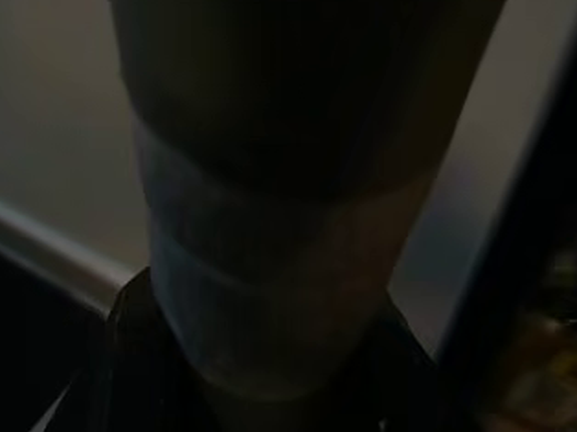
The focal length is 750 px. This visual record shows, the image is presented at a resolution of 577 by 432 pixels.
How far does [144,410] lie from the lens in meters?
0.064

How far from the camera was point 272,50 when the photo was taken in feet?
0.189

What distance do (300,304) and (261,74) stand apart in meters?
0.019

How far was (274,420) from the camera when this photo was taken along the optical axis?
0.076m

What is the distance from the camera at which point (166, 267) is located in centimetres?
6.5

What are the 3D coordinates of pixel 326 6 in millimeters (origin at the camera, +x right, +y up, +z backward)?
(3, 15, -55)

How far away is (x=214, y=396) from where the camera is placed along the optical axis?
73mm

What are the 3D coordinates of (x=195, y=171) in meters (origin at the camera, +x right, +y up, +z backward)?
(-0.008, 0.004, -0.059)

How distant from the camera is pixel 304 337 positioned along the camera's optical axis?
0.217 feet

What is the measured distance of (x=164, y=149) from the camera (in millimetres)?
59

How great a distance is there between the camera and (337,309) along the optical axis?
0.065 meters

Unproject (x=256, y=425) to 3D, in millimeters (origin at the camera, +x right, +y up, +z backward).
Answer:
(-3, -21, -76)

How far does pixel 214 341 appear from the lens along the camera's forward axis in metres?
0.067

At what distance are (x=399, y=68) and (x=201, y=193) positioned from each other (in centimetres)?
1.8
